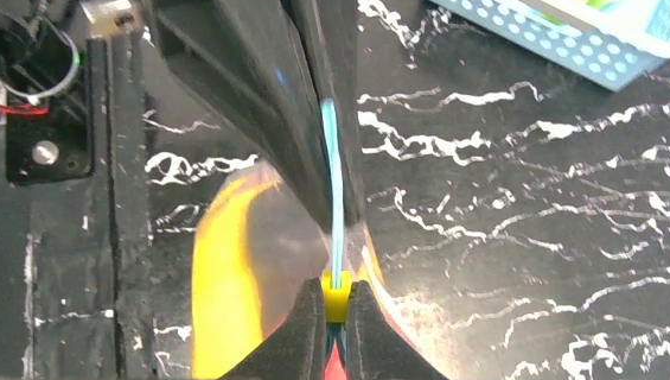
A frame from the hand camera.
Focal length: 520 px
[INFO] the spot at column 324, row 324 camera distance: 4 in
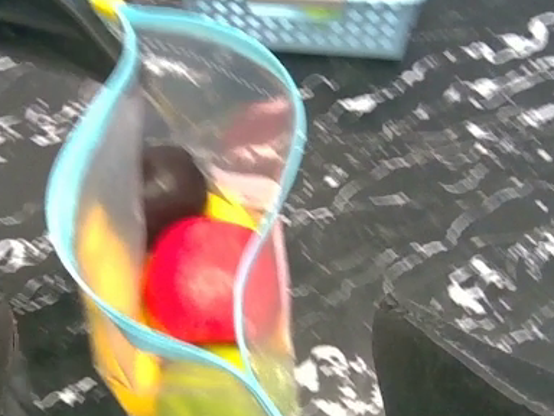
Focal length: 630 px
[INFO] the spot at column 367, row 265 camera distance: 19 in
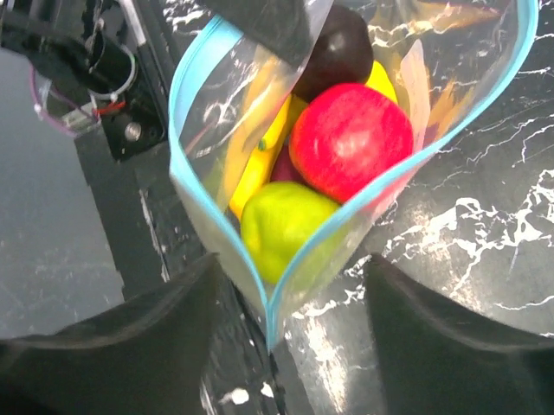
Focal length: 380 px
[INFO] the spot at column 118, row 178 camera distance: 17 in
